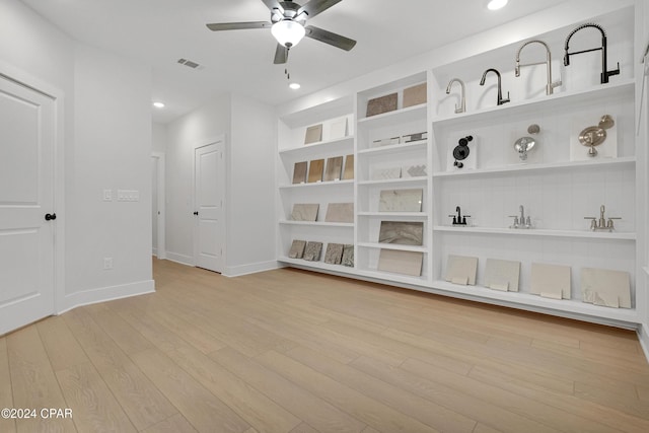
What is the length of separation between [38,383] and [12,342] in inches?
33.8

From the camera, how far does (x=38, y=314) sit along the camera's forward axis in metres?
2.57

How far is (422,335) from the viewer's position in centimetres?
230

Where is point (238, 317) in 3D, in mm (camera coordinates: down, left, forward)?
(900, 761, 2682)

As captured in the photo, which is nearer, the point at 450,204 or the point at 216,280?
the point at 450,204

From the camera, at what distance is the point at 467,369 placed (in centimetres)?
178

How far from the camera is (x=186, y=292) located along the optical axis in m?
3.54

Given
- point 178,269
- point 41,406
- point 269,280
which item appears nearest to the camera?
point 41,406

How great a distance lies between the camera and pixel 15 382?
1.65 metres

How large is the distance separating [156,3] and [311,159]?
2.77 meters

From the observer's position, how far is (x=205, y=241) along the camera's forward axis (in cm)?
494

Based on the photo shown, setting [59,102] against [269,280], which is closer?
[59,102]

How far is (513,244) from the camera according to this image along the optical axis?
3.02m

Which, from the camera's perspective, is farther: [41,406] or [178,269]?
[178,269]

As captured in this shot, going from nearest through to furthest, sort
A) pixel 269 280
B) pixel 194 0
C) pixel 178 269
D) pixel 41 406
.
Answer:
pixel 41 406, pixel 194 0, pixel 269 280, pixel 178 269

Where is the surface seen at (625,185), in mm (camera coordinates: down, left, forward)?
(-259, -2481, 2492)

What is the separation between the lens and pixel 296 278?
4301 millimetres

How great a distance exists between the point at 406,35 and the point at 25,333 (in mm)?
4195

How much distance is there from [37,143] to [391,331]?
3.38m

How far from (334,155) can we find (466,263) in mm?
2407

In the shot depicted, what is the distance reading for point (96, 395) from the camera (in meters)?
1.52

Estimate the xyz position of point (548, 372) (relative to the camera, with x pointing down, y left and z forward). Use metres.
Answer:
(0.91, -1.30, 1.76)

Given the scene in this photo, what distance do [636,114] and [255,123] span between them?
168 inches
